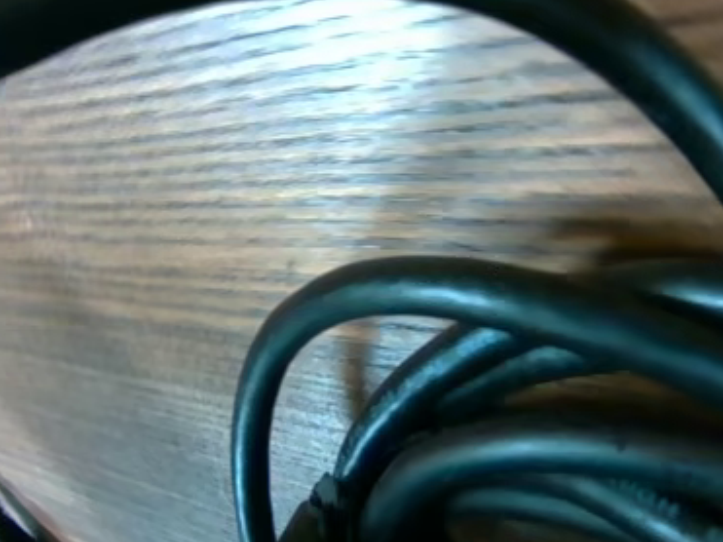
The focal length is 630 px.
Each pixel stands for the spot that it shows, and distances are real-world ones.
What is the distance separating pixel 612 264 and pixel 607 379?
13 millimetres

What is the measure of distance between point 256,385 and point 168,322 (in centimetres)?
3.3

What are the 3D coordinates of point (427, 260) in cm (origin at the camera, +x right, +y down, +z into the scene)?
(0.7, -0.1, 6.6)

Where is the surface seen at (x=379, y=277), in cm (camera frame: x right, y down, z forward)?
(0.2, 0.1, 6.9)

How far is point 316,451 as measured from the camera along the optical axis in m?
0.106

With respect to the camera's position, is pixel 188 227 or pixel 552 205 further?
pixel 188 227

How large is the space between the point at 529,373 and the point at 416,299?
1.5 cm

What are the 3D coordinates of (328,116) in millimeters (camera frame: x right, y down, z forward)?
(-4, -19, 78)

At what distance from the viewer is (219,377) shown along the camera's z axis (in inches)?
4.42

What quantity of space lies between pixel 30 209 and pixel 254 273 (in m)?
0.057

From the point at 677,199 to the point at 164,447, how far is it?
0.112 meters

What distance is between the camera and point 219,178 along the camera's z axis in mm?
93

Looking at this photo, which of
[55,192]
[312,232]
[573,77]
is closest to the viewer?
[573,77]

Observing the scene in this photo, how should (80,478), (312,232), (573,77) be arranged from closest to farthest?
(573,77) < (312,232) < (80,478)

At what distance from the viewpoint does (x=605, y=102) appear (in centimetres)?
6.0

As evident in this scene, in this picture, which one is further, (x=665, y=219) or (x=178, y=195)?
(x=178, y=195)

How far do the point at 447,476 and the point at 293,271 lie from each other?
0.120ft

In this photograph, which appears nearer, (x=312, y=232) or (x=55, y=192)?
(x=312, y=232)

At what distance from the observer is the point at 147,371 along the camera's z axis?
0.410 ft

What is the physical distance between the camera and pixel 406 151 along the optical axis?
0.243 feet

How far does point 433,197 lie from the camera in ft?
0.245

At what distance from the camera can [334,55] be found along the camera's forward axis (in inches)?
2.94

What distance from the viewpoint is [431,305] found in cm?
6.5
